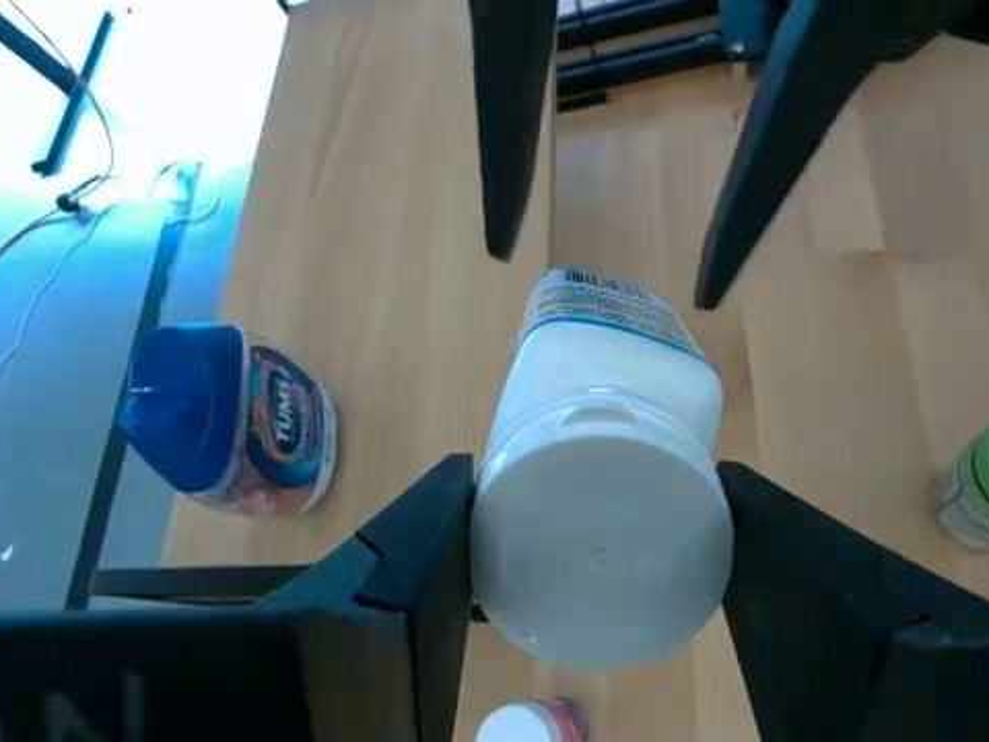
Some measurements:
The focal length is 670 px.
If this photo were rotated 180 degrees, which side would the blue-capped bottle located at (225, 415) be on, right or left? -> Right
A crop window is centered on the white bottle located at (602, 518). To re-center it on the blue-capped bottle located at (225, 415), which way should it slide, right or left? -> Left
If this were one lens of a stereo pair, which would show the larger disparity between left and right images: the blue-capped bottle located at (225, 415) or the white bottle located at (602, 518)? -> The white bottle
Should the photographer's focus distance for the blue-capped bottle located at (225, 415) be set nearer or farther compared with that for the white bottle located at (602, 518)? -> Farther
